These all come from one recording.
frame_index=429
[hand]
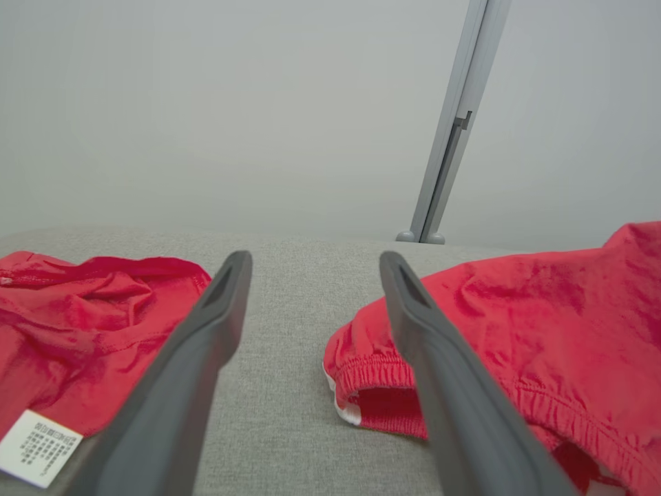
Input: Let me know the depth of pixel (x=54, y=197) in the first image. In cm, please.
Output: approx. 67.4 centimeters
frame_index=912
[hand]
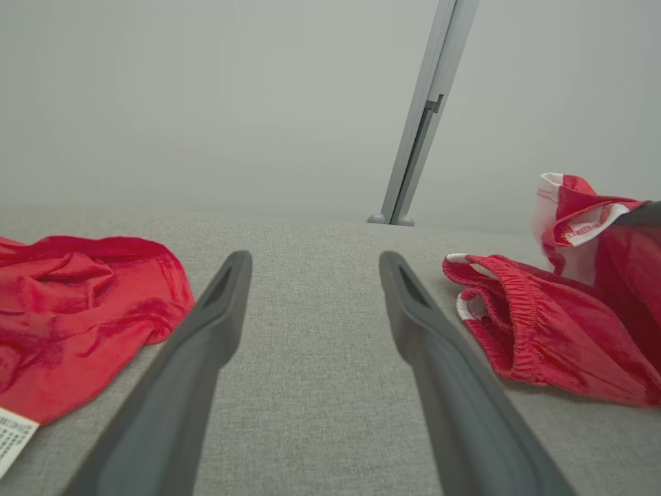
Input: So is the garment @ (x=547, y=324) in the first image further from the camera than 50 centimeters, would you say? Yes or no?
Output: no
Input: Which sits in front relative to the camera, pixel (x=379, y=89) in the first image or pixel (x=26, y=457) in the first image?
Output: pixel (x=26, y=457) in the first image
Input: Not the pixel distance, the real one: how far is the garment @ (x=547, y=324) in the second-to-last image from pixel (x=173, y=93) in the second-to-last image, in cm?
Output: approx. 65.3 centimeters
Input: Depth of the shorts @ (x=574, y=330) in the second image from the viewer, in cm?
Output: approx. 22.5 centimeters
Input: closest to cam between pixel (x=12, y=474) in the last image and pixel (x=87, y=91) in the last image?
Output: pixel (x=12, y=474) in the last image
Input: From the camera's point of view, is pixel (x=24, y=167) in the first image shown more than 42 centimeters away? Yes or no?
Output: yes
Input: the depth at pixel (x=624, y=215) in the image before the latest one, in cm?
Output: approx. 76.6 centimeters
